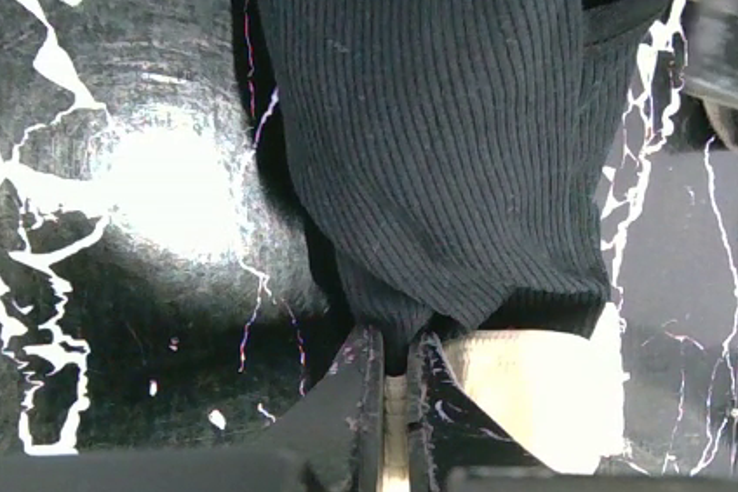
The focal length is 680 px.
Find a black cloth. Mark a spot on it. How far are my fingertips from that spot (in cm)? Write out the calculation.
Where the fingertips would meet: at (401, 350), depth: about 14.9 cm
Black cloth: at (451, 59), depth: about 10.9 cm
Forward = object depth - fingertip depth = 10.9 - 14.9 = -4.0 cm
Right of the fingertips: about 0.9 cm
Down from the fingertips: about -5.2 cm
Total distance = sqrt(forward^2 + right^2 + down^2) = sqrt((-4.0)^2 + 0.9^2 + (-5.2)^2) = 6.6 cm
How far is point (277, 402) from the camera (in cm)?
14.6
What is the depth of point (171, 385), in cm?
13.4
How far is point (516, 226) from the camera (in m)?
0.12
